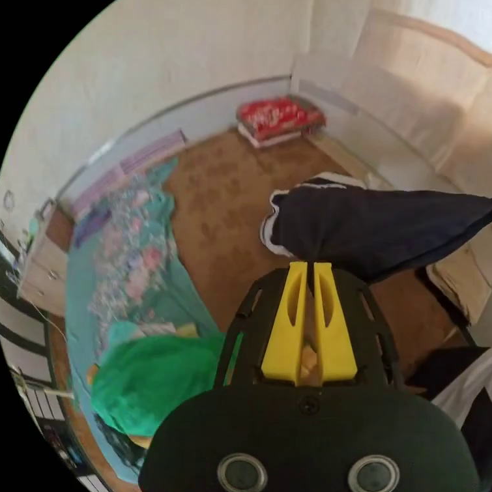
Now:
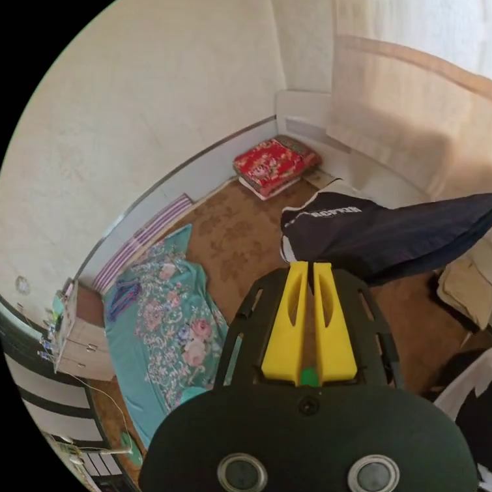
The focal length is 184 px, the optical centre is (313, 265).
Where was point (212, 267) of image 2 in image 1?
[183, 199]
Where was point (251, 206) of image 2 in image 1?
[243, 150]
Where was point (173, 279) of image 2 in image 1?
[142, 207]
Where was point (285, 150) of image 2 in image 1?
[292, 104]
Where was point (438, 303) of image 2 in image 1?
[425, 283]
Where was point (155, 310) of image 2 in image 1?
[116, 237]
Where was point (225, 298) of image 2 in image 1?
[186, 230]
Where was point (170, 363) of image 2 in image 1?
[112, 292]
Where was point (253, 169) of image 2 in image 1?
[254, 114]
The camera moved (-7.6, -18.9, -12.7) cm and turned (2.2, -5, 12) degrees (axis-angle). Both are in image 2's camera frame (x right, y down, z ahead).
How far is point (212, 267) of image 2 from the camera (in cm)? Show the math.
Same point in image 1: (183, 199)
Lens distortion: too large to triangulate
Estimated depth ~ 101.1 cm
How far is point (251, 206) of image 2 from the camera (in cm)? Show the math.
Same point in image 1: (243, 150)
Lens distortion: too large to triangulate
Estimated depth ~ 119.7 cm
